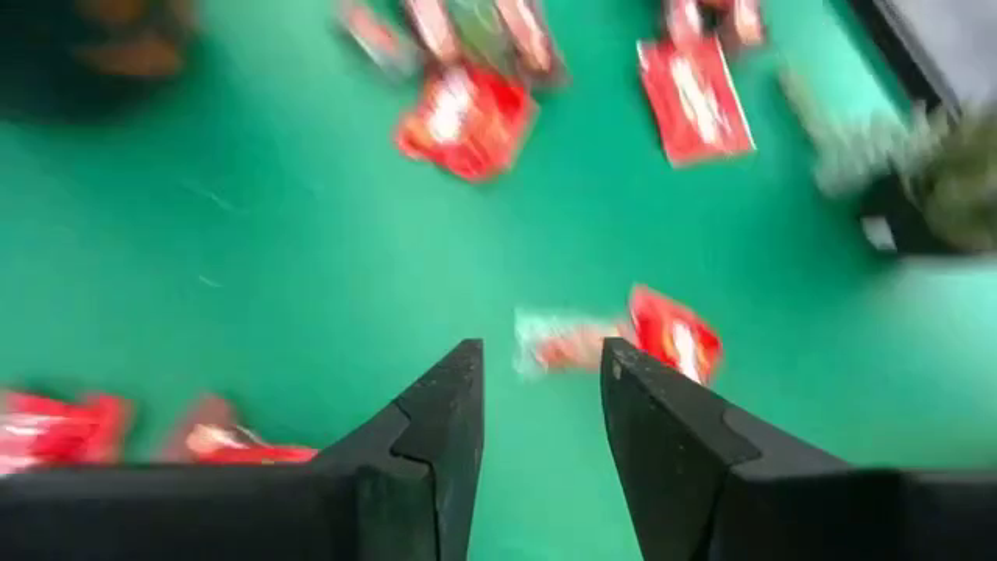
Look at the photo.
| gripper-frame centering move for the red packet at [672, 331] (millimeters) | 98 right, 85 down |
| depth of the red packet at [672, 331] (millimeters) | 314 |
